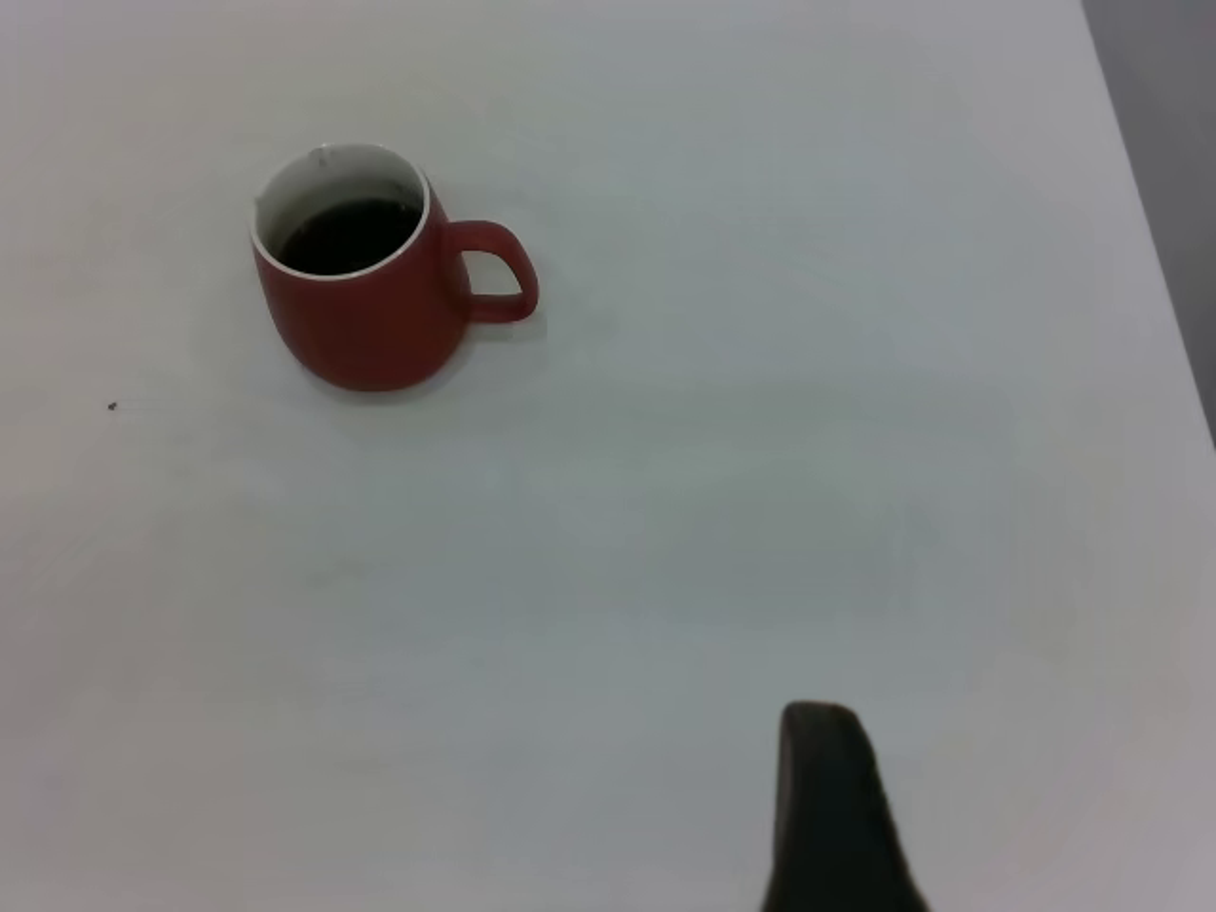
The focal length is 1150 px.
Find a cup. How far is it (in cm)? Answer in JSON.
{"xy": [363, 306], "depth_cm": 51.9}
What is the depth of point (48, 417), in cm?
57.0
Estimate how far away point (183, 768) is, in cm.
48.1
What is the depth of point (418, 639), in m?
0.507
